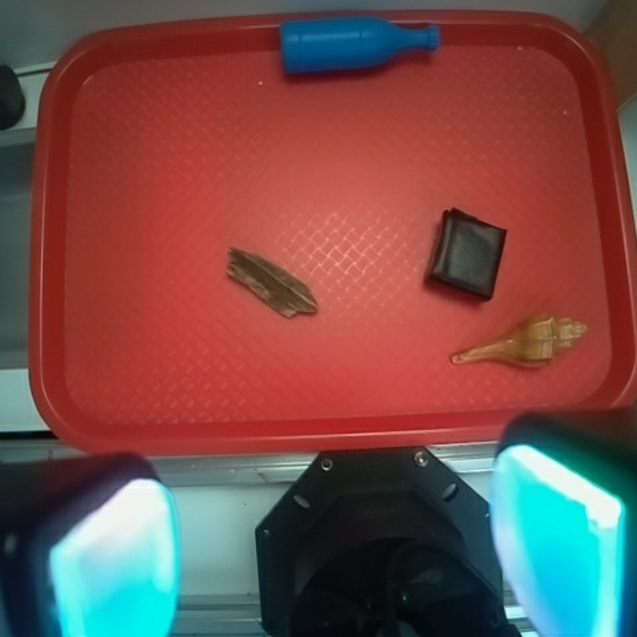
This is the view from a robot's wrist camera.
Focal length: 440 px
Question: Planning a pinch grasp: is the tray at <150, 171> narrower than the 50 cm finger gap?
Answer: yes

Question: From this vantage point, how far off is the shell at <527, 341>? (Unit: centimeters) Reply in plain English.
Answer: The camera sees the shell at <527, 341> at a depth of 27.3 cm.

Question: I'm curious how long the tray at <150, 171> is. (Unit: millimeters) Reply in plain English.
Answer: Measured along its longest side, the tray at <150, 171> is about 408 mm.

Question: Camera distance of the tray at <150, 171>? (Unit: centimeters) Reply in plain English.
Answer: The tray at <150, 171> appears at a camera distance of 30.0 cm.

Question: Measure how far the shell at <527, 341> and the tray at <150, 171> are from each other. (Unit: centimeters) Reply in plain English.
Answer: Between the shell at <527, 341> and the tray at <150, 171>, the distance is 27.7 cm.

